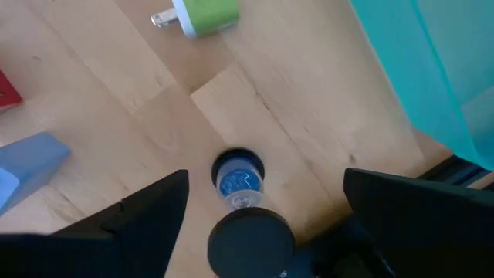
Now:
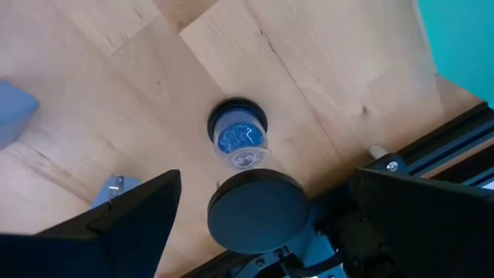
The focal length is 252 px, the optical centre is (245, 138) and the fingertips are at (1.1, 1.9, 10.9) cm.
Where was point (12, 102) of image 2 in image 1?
[50, 151]
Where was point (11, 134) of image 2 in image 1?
[45, 178]
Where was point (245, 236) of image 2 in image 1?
[240, 267]
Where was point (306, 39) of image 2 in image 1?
[295, 99]
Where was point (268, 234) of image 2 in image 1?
[260, 265]
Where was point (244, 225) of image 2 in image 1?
[238, 256]
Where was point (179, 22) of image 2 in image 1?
[191, 86]
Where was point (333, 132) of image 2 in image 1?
[325, 177]
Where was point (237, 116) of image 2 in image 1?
[237, 163]
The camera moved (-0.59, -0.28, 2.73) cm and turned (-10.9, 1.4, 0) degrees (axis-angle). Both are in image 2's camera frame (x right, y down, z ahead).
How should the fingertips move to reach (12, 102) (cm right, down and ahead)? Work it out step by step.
Match in image 1: (50, 151)
Lens distortion: small
With the camera's turn undone = (50, 151) rotated by (10.9, -1.4, 0) degrees = (38, 103)
Parallax in x = 38 − 12 = 26 px
Pixels from centre = 38 − 245 = -207 px
Depth = (focal length × move right − pixels from centre × move ahead) ÷ parallax = (252 × (-0.59) − (-207) × 2.73) ÷ 26 = (-148.68 − (-565.11)) ÷ 26 = 416.43 ÷ 26 = 16.0 cm
Right of the camera ≈ -15.0 cm
Down from the camera ≈ -2.3 cm
From the fingertips = (right, down, depth) − fingertips = (-15.0, -2.3, 16.0) − (1.1, 1.9, 10.9) = (-16.1, -4.2, 5.1) cm
Would the fingertips close on that exact spot? no
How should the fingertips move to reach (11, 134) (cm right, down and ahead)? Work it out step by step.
Match in image 1: (45, 178)
Lens distortion: small
With the camera's turn undone = (45, 178) rotated by (10.9, -1.4, 0) degrees = (37, 130)
Parallax in x = 37 − 11 = 26 px
Pixels from centre = 37 − 245 = -208 px
Depth = (focal length × move right − pixels from centre × move ahead) ÷ parallax = (252 × (-0.59) − (-208) × 2.73) ÷ 26 = (-148.68 − (-567.84)) ÷ 26 = 419.16 ÷ 26 = 16.1 cm
Right of the camera ≈ -15.2 cm
Down from the camera ≈ -0.2 cm
From the fingertips = (right, down, depth) − fingertips = (-15.2, -0.2, 16.1) − (1.1, 1.9, 10.9) = (-16.3, -2.1, 5.2) cm
Would the fingertips close on that exact spot? no
